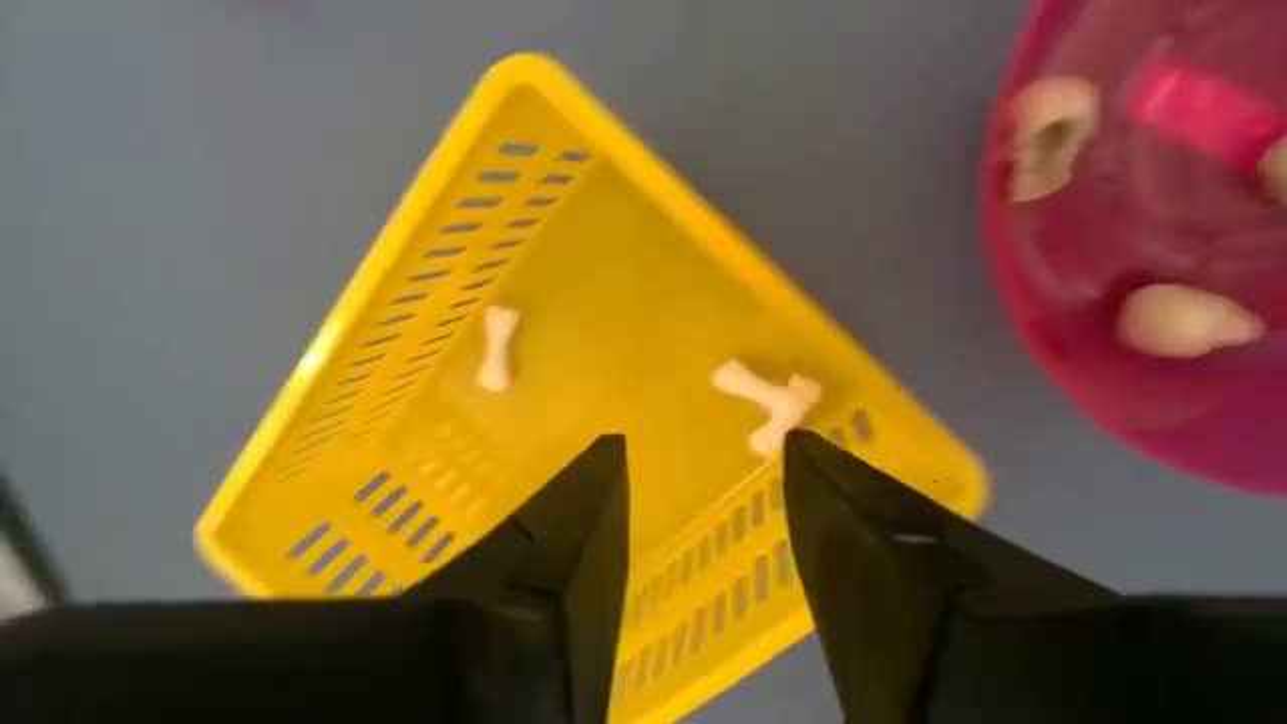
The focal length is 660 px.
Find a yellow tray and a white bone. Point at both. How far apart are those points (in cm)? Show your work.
Yellow tray: at (547, 224), depth ~ 17.0 cm
White bone: at (497, 314), depth ~ 18.0 cm
Offset in the image plane ~ 2.7 cm
Depth offset = 18.0 - 17.0 = 1.0 cm
Total distance = sqrt(offset in the image plane**2 + depth offset**2) = sqrt(2.7**2 + 1.0**2) = 2.9 cm
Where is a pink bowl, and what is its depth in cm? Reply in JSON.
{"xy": [1163, 214], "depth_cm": 13.7}
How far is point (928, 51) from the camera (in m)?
0.140
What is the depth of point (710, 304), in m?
0.169
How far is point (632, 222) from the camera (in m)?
0.167
